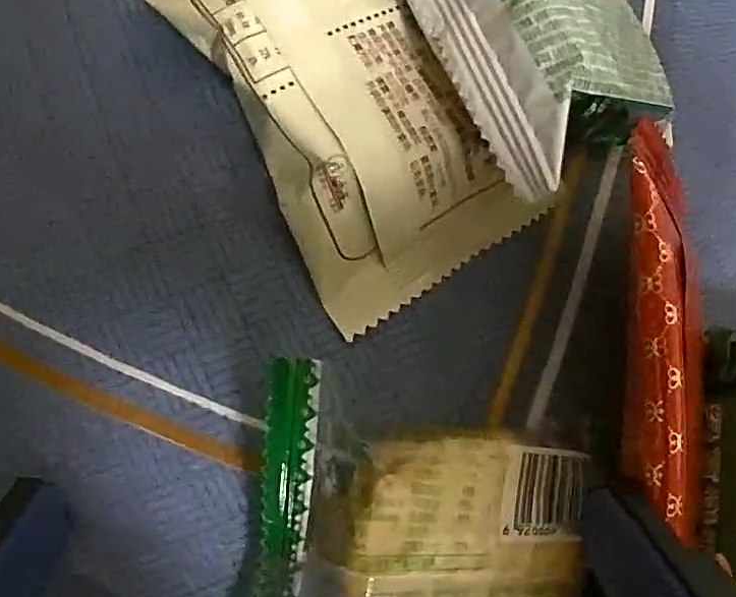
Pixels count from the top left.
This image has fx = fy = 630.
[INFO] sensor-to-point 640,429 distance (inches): 4.2
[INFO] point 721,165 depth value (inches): 6.3
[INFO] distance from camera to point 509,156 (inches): 4.3
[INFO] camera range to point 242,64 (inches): 4.4
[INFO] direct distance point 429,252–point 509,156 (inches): 1.1
